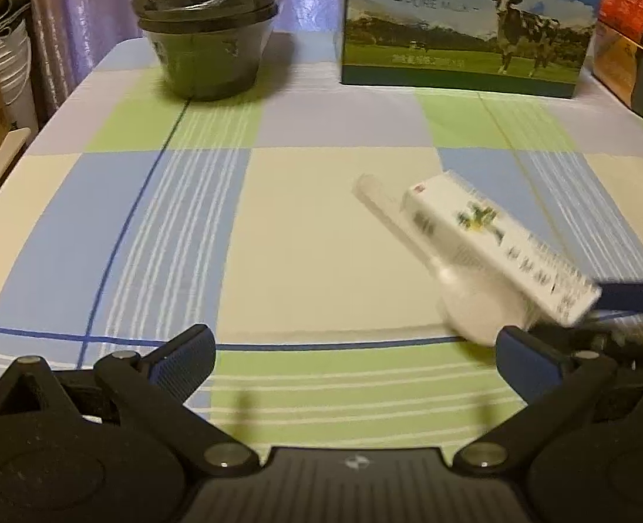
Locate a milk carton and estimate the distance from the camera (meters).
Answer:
(474, 7), 0.340 meters

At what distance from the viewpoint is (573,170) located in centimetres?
32.0

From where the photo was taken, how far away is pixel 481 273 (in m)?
0.222

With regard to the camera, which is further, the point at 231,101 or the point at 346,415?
the point at 231,101

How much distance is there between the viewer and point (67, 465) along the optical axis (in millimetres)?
54

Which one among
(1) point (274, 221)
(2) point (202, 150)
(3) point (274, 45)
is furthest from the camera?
(3) point (274, 45)

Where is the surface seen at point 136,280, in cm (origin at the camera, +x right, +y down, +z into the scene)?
(-10.5, 1.2, 23.3)

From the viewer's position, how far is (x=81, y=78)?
47.50 inches

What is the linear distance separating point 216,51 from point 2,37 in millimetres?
1051

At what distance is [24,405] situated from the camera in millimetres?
76

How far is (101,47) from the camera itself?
116.4 cm

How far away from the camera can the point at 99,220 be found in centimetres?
26.3

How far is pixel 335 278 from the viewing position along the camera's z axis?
24.0 centimetres

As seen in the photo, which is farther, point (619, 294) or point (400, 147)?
point (400, 147)

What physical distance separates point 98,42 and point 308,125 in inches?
47.96

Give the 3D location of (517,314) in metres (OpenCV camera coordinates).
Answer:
(0.098, 0.028, 0.204)

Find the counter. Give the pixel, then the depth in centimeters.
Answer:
(305, 225), 26.8 centimeters

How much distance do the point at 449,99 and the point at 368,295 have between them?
10.06 inches

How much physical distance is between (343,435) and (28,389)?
0.438ft
